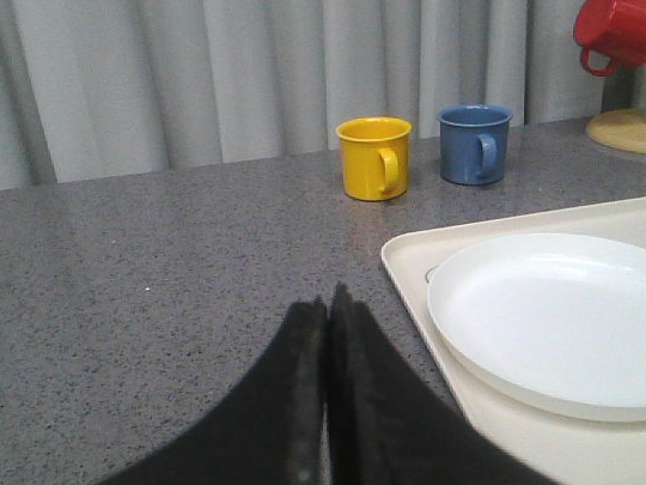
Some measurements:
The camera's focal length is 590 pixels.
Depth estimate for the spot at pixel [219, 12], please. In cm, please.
about 66.5 cm
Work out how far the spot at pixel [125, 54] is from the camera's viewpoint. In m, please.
about 0.663 m
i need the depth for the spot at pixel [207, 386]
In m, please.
about 0.370 m
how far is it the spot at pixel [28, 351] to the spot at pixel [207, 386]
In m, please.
about 0.142 m
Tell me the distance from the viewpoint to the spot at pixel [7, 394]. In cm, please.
about 37.9 cm
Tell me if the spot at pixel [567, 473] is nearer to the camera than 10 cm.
no
